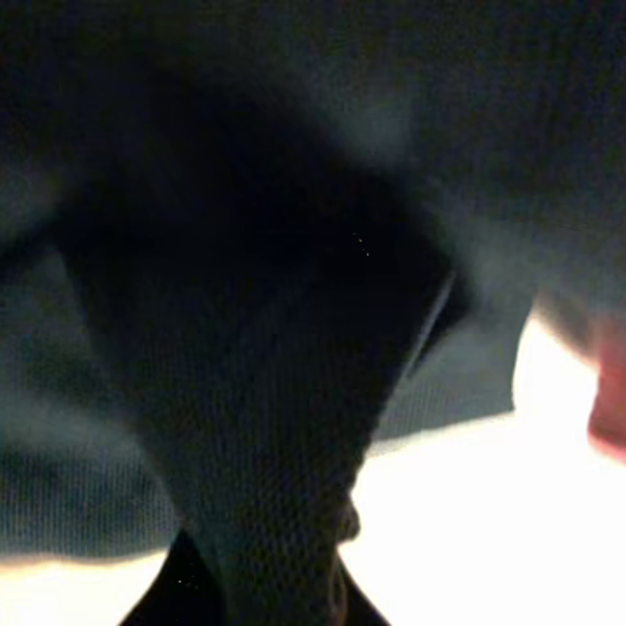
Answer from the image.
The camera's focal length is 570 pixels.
Question: How far do the arm's fingertips sit from the garment @ (x=133, y=246)? I need it in inches. No need to be exact.
Answer: 2 inches

